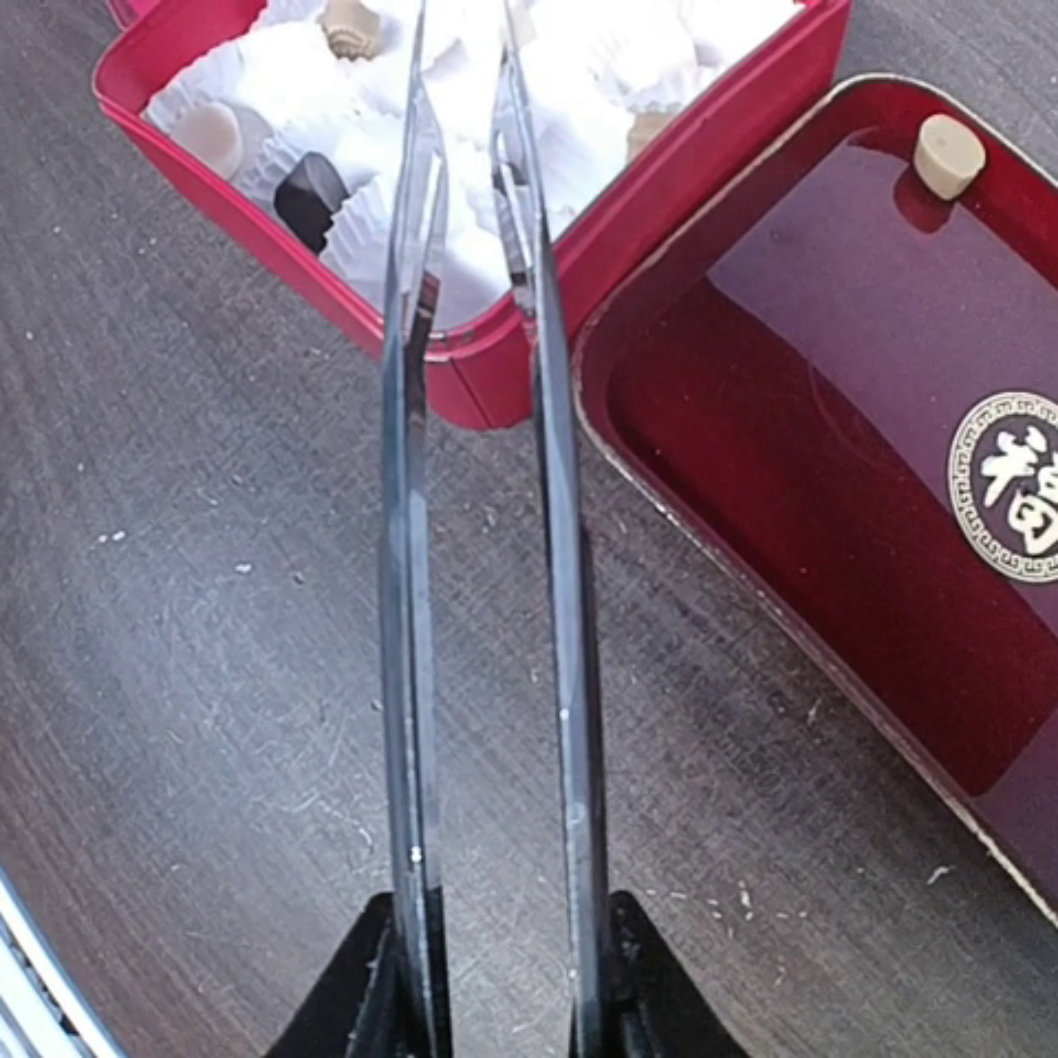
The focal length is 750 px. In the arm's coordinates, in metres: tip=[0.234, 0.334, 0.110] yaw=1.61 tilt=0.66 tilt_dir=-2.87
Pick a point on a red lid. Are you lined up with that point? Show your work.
Red lid: at (904, 402)
Spot straight below the gripper: (569, 810)
Gap right in the picture ≈ 0.101 m
Gap up in the picture ≈ 0.105 m
Picture right, in the arm's axes = (cos(yaw), sin(yaw)) = (cos(1.61), sin(1.61)) = (-0.039, 0.999)
Picture up, in the arm's axes = (-sin(yaw), cos(yaw)) = (-0.999, -0.039)
Move = gap right * picture right + gap up * picture up = 0.101 * (-0.039, 0.999) + 0.105 * (-0.999, -0.039) = (-0.109, 0.097) m
Target = tip + move = (0.234, 0.334) + (-0.109, 0.097) = (0.125, 0.431) m
Distance to move = sqrt((-0.109)^2 + 0.097^2) = 0.146 m
Lined up (within 0.02 m)? 0.146 >= 0.02, so no
